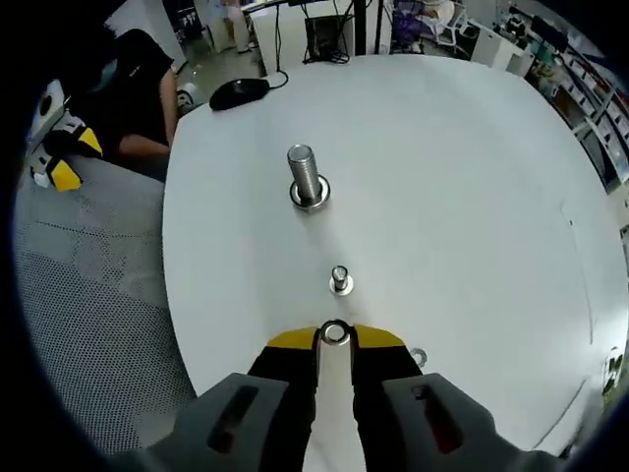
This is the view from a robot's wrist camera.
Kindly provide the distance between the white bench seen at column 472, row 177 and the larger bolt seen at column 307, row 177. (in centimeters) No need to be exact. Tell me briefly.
I'd say 20 cm.
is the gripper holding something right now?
Yes, a small metal part
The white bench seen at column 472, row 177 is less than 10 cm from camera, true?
No
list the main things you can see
gripper, bolts, metal ring, white table, mouse, cables, person, mesh chair
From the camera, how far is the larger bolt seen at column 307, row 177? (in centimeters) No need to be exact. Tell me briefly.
Close to 16 cm.
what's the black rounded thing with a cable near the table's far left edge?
It looks like a wired computer mouse.
